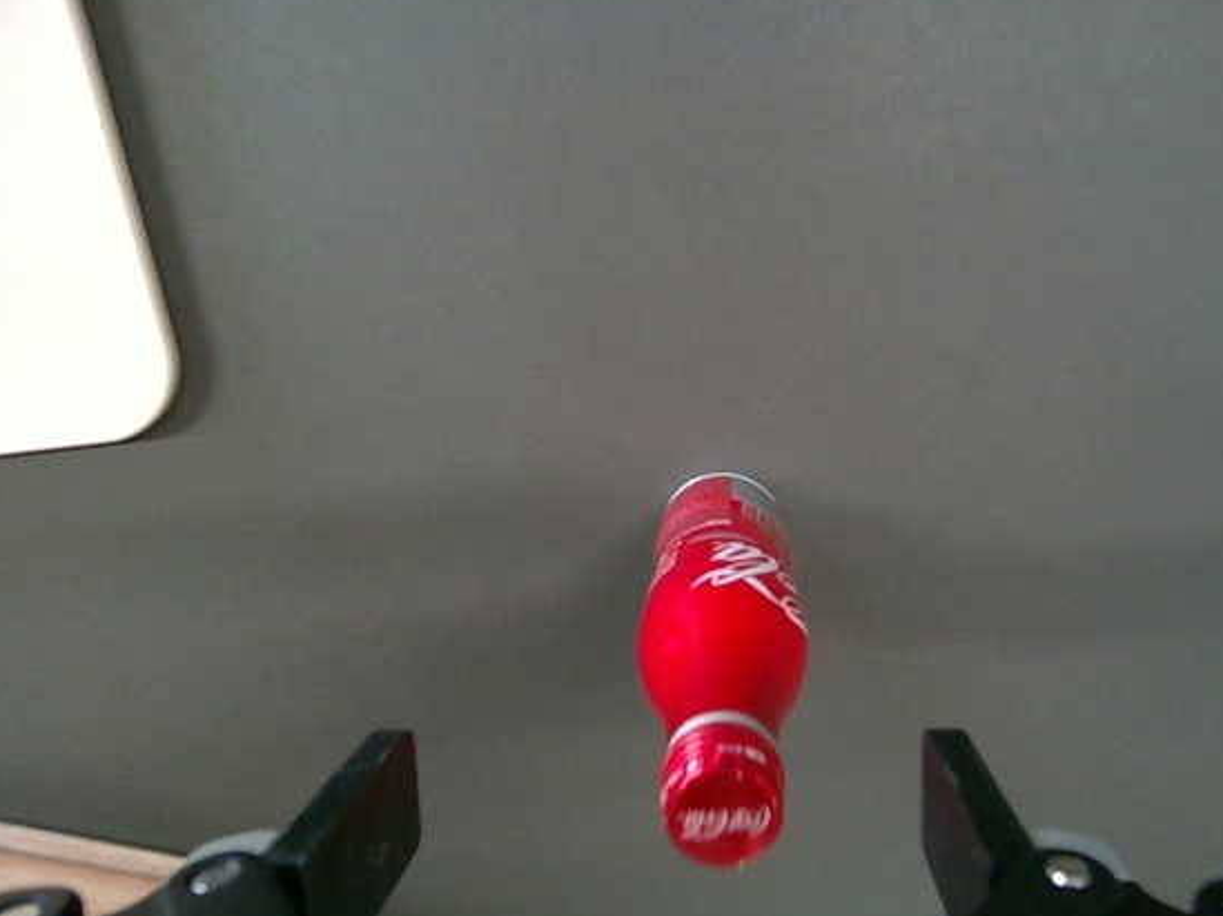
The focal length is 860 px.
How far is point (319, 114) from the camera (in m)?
0.316
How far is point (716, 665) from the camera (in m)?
0.206
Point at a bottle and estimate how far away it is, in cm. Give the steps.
Location: (720, 640)
Opposite edges: (640, 671), (805, 671)
Size in the image = 805 − 640 = 165 px
Physical size ≈ 4.3 cm
Distance = focal length × physical size ÷ size in the image = 860 × 4.3 ÷ 165 = 22.4 cm
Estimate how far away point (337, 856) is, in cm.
11.4
